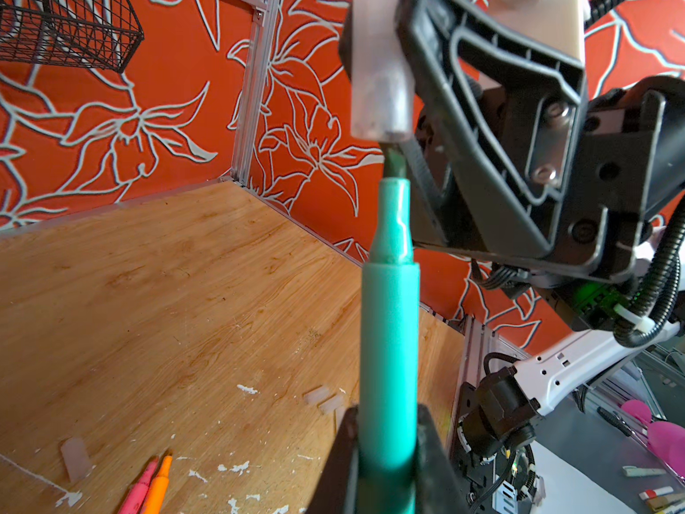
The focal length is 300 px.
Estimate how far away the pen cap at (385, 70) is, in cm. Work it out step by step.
Actual size ≈ 1.5 cm
Edge pixels: (349, 74), (410, 68)
Size in pixels = sqrt((410 - 349)^2 + (74 - 68)^2) = 61 px
Depth = focal length * actual size / size in pixels = 300 * 1.5 / 61 = 7.4 cm
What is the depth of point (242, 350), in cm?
45.0
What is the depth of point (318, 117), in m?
0.717
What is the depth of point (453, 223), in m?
0.116
